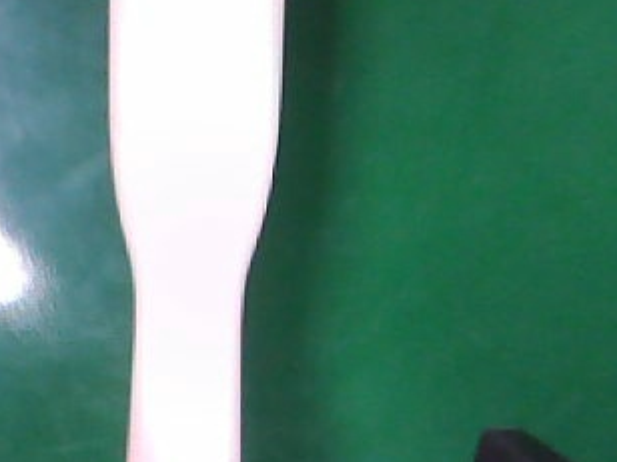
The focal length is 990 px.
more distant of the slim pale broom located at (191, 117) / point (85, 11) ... point (85, 11)
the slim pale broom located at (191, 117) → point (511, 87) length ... 0.105 m
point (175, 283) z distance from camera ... 0.206 m
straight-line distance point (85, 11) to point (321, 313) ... 0.105 m
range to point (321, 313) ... 0.271 m
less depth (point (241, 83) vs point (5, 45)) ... point (241, 83)
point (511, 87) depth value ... 0.279 m
